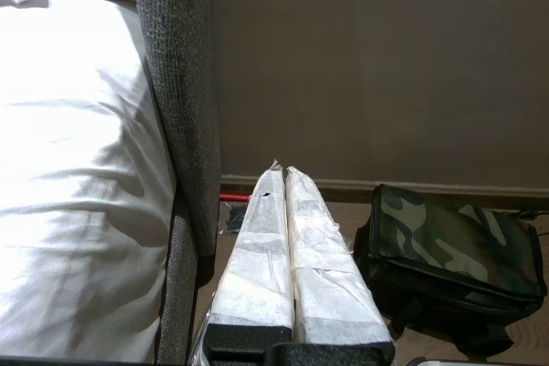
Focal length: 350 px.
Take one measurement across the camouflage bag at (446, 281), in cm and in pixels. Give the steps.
Actual size ≈ 28.2 cm
Edges: (434, 332), (466, 205)
Apparent size = sqrt((466 - 434)^2 + (332 - 205)^2) = 131 px
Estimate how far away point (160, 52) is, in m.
0.340
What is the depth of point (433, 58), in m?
0.637
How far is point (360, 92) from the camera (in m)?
0.700
